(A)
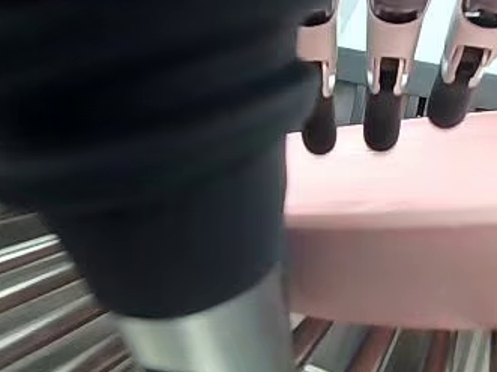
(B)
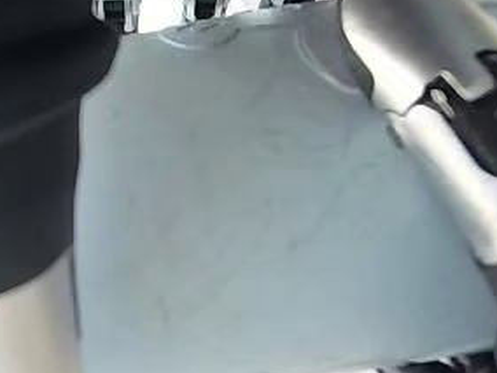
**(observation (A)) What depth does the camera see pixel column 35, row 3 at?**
45mm

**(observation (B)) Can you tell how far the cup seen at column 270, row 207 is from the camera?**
99mm

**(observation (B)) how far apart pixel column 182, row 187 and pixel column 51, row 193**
39mm

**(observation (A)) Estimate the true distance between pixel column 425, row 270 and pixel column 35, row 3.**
64mm

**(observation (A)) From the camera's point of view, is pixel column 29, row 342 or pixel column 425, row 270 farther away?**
Pixel column 29, row 342

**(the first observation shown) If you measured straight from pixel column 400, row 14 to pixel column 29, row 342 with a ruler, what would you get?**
198mm

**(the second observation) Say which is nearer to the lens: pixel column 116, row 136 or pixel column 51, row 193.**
Pixel column 51, row 193

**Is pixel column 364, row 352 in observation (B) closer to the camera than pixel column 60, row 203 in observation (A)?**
Nope

